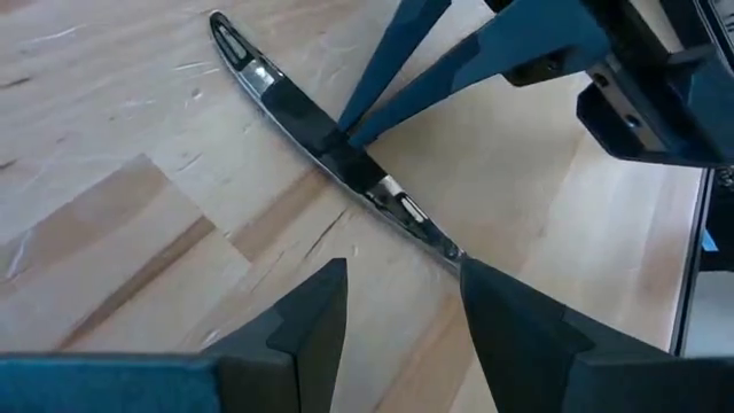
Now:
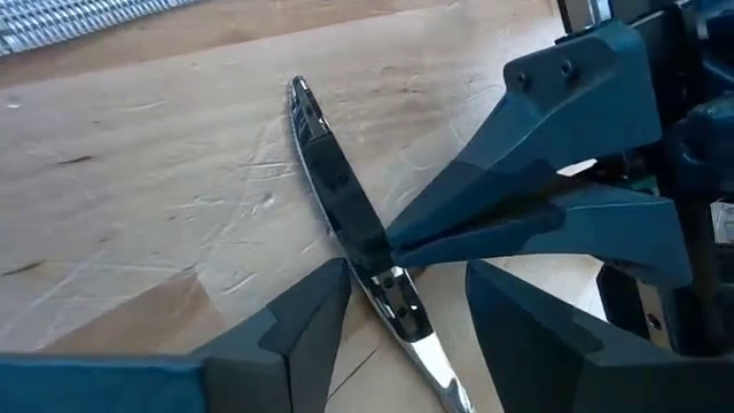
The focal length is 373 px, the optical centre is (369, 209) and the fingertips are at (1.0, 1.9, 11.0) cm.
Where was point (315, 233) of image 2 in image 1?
[251, 116]
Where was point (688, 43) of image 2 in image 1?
out of view
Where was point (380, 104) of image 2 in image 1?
[284, 0]
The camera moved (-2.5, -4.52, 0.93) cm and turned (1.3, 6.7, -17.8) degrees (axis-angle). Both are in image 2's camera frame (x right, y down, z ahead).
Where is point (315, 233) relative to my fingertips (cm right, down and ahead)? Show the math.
Match in image 1: (251, 116)
Lens distortion: small
With the camera's turn undone = (251, 116) rotated by (-1.3, -6.7, 17.8) degrees = (237, 82)
Parallax in y = 82 - 233 = -151 px
Pixels from centre = 82 - 209 = -127 px
Depth = (focal length · move down - pixels from centre · move ahead) / parallax = (373 · (-4.52) - (-127) · 0.93) / (-151) = (-1685.96 - (-118.11)) / (-151) = -1567.85 / (-151) = 10.4 cm
Right of the camera = (x - centre x) · depth / focal length = (315 - 369) · 10.4 / 373 = -1.5 cm
Down from the camera = (y - centre y) · depth / focal length = (233 - 209) · 10.4 / 373 = 0.7 cm
Offset = (right, down, depth) - fingertips = (-1.5, 0.7, 10.4) - (1.0, 1.9, 11.0) = (-2.5, -1.2, -0.6) cm
Between the fingers? maybe
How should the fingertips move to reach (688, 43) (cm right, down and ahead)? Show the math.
Match in image 1: out of view, so can't triangulate
Depth ≈ 9.2 cm
Right of the camera = (x - centre x) · depth / focal length = (688 - 369) · 9.2 / 373 = 7.9 cm
Down from the camera = (y - centre y) · depth / focal length = (43 - 209) · 9.2 / 373 = -4.1 cm
Offset = (right, down, depth) - fingertips = (7.9, -4.1, 9.2) - (1.0, 1.9, 11.0) = (6.9, -6.0, -1.8) cm
Between the fingers? no
